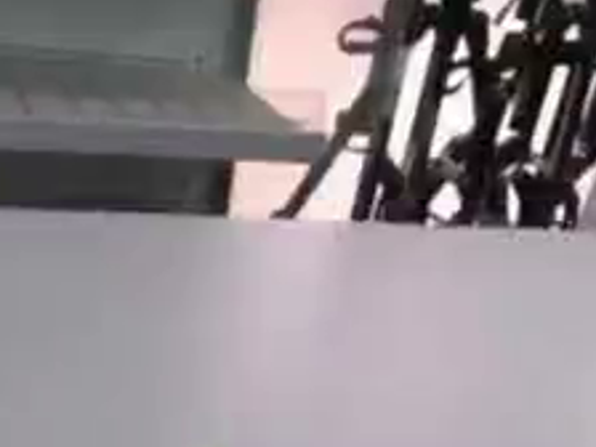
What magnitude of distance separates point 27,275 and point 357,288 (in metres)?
0.190

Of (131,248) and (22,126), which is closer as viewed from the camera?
(131,248)

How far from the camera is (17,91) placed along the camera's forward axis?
109.4cm

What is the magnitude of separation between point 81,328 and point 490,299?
0.844 ft

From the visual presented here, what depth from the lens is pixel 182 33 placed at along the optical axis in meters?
1.395

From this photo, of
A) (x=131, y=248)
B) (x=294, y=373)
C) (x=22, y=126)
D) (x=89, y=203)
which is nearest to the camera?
(x=294, y=373)

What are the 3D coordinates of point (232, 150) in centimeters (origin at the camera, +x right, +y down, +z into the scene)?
(-8.4, -8.9, 109.8)

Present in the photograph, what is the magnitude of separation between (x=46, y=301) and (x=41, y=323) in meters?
0.024

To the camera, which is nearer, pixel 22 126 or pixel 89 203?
pixel 22 126

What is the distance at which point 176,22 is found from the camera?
4.545ft

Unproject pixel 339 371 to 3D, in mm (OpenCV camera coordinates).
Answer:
(18, 70, 424)

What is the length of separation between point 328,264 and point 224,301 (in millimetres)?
101

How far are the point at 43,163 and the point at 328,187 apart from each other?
500 millimetres

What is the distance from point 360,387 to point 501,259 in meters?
0.243

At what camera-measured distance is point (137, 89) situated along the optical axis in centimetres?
121.3

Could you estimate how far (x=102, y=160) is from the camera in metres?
1.357

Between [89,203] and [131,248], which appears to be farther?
[89,203]

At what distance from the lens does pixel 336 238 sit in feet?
1.982

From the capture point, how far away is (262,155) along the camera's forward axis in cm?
111.4

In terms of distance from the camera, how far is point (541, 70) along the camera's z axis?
1.406 meters

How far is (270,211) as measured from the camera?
5.304 feet

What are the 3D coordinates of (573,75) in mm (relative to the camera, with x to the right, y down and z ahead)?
(402, -218, 1489)

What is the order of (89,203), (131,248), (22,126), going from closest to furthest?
(131,248), (22,126), (89,203)
